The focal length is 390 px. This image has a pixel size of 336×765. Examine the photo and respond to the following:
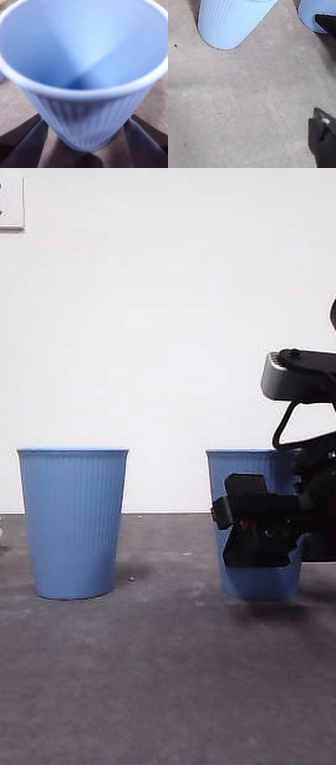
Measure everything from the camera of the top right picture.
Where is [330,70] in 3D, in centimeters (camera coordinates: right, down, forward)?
(9.3, -1.6, 48.0)

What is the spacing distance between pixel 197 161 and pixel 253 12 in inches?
5.84

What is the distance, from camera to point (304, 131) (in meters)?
0.429

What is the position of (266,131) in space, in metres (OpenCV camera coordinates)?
(0.015, 0.048, 0.414)

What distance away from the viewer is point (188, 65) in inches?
16.41

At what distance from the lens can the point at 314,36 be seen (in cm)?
49.8

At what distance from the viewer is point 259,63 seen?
0.451m

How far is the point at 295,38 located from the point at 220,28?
0.121 metres

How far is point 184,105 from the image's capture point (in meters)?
0.395

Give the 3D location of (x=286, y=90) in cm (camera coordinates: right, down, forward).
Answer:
(3.9, 0.7, 44.6)

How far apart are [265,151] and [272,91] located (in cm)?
7.0

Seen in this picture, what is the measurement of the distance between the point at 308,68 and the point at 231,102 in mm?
111

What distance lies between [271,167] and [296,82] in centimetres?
10.6

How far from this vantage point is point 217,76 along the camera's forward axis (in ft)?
1.388

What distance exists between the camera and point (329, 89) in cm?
46.6

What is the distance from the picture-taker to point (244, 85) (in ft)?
1.409

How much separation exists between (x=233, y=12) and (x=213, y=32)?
5.3cm

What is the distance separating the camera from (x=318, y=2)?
459 mm
